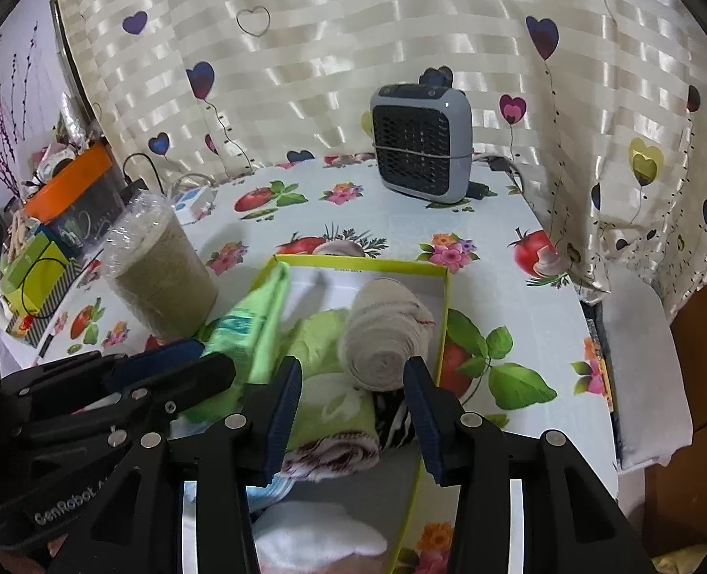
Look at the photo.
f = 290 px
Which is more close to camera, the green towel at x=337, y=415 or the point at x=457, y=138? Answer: The green towel at x=337, y=415.
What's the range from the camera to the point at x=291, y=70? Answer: 33.6cm.
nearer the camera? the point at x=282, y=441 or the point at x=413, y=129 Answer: The point at x=282, y=441.
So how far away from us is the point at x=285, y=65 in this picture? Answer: 32.8cm.
